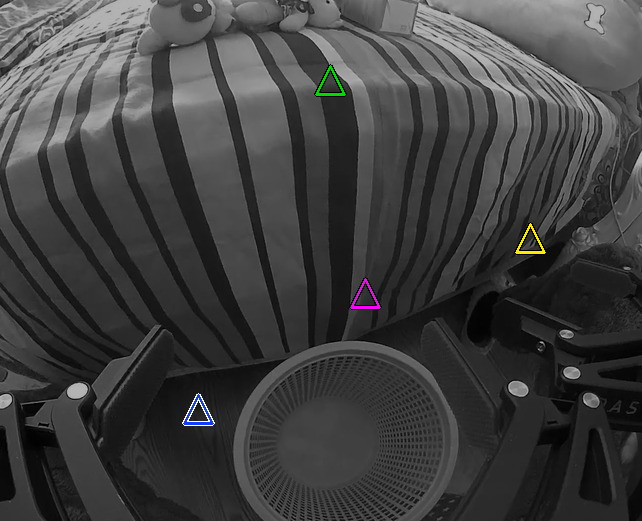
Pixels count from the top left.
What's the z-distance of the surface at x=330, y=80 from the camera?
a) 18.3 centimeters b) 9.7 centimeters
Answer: a)
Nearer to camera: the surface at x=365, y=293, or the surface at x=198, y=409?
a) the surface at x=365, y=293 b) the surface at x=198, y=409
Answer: a)
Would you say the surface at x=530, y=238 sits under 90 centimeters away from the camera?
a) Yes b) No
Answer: a)
